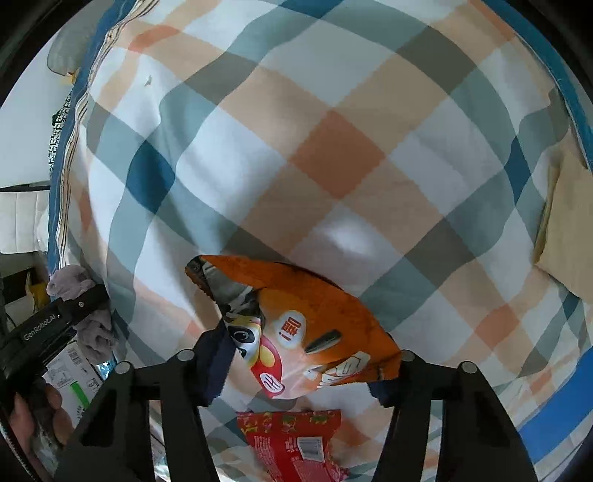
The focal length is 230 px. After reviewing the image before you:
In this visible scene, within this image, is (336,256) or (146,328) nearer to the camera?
(336,256)

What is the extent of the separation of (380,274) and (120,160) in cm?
15.3

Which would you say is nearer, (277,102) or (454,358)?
(277,102)

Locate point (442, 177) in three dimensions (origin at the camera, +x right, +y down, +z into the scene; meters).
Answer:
(0.065, -0.033, 0.081)

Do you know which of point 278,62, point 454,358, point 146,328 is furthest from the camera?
point 146,328

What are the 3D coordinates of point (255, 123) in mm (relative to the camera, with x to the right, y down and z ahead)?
(-16, -53, 82)

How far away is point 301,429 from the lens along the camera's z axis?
124 mm

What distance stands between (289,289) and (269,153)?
5.5 cm

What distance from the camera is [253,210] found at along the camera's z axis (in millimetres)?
96

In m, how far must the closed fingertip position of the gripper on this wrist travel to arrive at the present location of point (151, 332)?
0.104

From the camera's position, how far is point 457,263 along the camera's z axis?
0.093 meters

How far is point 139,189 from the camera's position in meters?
0.099

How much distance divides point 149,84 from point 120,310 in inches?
6.24

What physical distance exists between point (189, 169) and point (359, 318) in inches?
3.80

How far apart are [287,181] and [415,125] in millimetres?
61

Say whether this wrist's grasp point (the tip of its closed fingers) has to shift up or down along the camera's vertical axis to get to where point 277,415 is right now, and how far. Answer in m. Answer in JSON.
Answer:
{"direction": "down", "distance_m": 0.081}

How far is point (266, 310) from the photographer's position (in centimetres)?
8.4

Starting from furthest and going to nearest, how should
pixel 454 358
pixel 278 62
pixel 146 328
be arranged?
pixel 146 328 → pixel 454 358 → pixel 278 62

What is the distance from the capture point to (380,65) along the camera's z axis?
0.226ft

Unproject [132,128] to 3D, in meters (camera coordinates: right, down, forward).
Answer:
(-0.090, -0.068, 0.088)

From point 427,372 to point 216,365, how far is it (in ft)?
0.268

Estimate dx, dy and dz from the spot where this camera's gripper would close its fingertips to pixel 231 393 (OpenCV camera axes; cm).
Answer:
(-4.6, 6.4, 0.6)

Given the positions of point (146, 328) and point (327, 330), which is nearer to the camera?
point (327, 330)

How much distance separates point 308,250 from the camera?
101 mm

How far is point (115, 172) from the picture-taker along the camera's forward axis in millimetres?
98

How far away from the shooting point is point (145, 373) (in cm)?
6.5

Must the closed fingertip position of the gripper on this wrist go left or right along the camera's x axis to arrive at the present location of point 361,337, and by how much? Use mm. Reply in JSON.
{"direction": "right", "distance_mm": 23}
